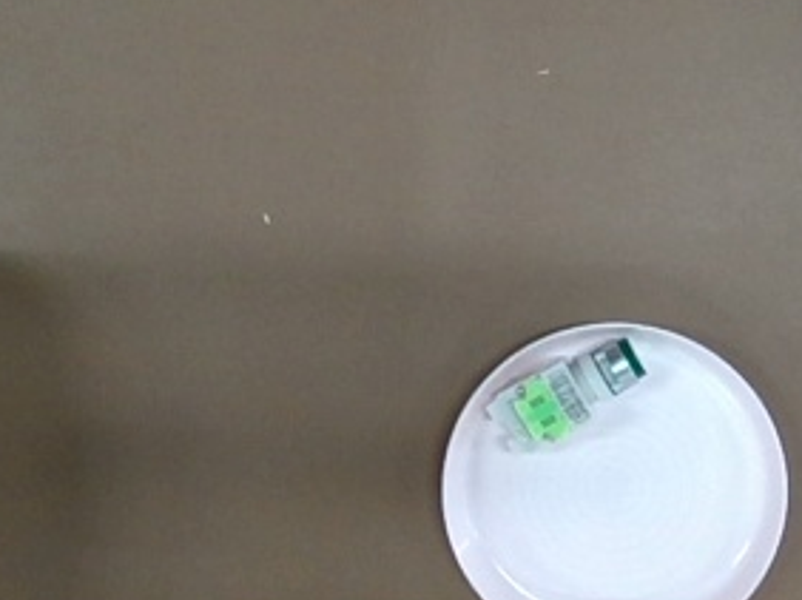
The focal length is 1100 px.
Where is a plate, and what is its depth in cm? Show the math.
Pixel: (612, 541)
Edges: (445, 491), (786, 491)
Size in the image = 786 - 445 = 341 px
Real size: about 18.3 cm
Distance from the camera = focal length * real size / size in the image = 1100 * 18.3 / 341 = 59.0 cm
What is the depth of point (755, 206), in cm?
58.3
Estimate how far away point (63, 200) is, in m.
0.595
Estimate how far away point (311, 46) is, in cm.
58.0
